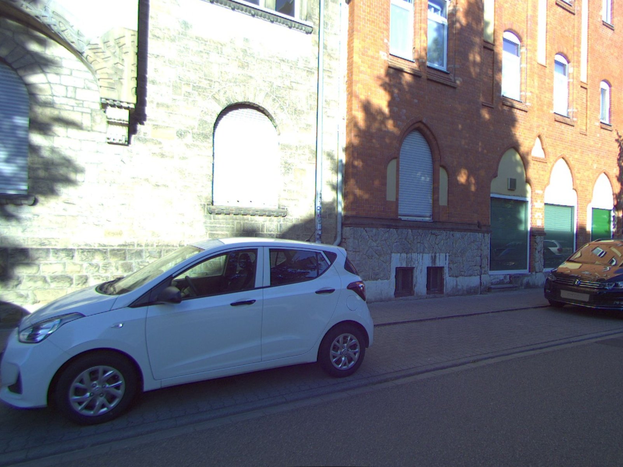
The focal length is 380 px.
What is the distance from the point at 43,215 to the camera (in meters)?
6.16

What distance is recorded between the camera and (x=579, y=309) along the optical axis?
8200mm

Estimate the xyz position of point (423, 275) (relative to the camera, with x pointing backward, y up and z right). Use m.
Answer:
(-10.28, -1.09, 3.06)

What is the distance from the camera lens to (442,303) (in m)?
8.28

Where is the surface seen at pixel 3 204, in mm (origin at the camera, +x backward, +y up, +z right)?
(-5984, 417, -4578)

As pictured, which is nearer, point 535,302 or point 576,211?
point 535,302

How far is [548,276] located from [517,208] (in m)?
24.5

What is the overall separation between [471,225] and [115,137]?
8541 millimetres

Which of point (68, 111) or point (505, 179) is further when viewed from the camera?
point (505, 179)

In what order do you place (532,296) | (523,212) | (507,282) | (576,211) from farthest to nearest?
(576,211) > (523,212) > (507,282) > (532,296)

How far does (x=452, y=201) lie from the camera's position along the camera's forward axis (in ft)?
32.7

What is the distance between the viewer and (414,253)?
9274mm

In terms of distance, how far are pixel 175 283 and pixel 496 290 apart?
30.8 ft

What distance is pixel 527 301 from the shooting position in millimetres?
8870

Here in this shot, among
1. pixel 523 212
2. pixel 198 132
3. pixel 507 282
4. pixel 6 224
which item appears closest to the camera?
pixel 6 224

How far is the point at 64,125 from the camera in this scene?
20.7 feet

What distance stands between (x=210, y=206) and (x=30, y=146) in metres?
2.80

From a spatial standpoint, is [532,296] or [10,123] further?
[532,296]

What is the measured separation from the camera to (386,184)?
9032 millimetres

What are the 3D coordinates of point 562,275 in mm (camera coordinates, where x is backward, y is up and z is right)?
(-8233, -906, 5585)

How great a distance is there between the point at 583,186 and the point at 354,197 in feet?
33.9

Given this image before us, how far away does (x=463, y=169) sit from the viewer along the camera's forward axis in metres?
10.2

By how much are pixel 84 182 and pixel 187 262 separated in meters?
3.79
